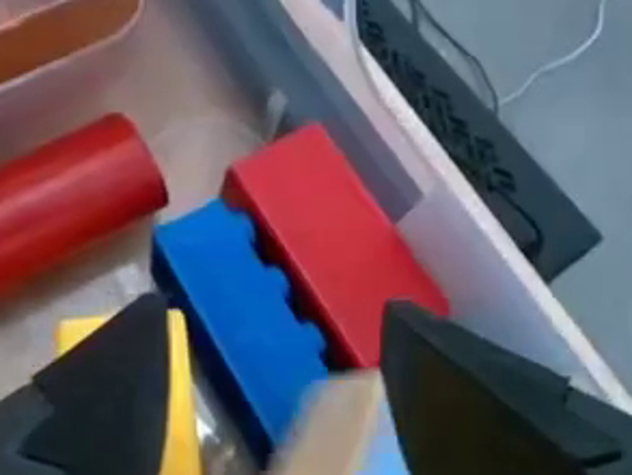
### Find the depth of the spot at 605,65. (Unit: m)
I'd estimate 1.333 m.

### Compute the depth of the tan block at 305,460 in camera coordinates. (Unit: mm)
137 mm or so.

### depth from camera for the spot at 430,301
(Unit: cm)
Estimated at 17.5 cm.

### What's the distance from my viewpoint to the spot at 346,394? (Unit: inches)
It's 5.7 in away.

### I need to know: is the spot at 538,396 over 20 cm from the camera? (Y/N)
N

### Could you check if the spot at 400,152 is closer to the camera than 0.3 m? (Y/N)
Y

